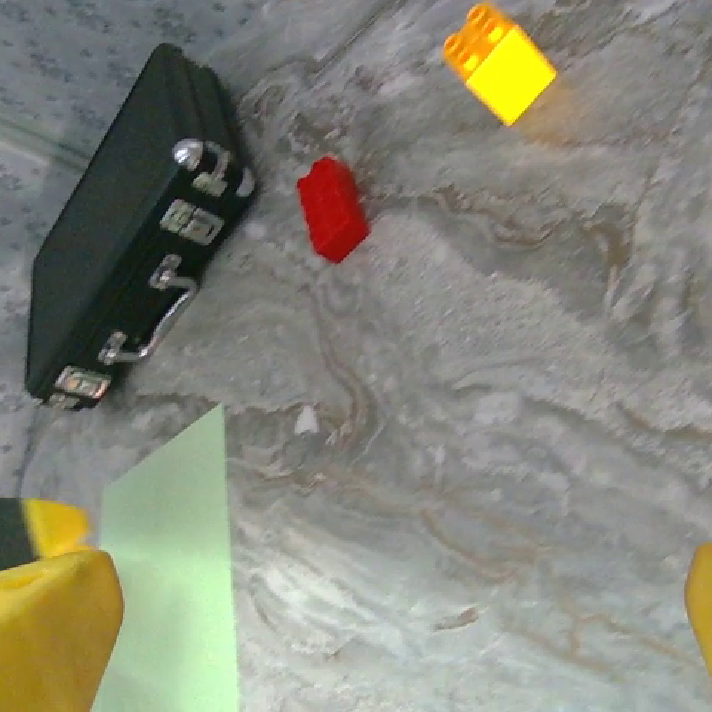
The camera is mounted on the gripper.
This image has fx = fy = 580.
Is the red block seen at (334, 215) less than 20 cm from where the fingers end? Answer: No.
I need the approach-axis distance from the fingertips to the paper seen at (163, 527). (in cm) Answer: About 27 cm.
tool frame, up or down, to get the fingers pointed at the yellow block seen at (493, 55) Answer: Go up.
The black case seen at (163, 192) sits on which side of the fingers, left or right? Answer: Left for the black case seen at (163, 192).
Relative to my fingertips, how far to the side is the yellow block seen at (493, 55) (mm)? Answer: I'd say 43 mm right.
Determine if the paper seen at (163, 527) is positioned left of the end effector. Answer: Yes.
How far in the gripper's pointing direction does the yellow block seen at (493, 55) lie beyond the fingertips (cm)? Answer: Roughly 23 cm.
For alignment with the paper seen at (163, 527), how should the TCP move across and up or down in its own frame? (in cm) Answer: The gripper should go 18 cm left and 23 cm down.
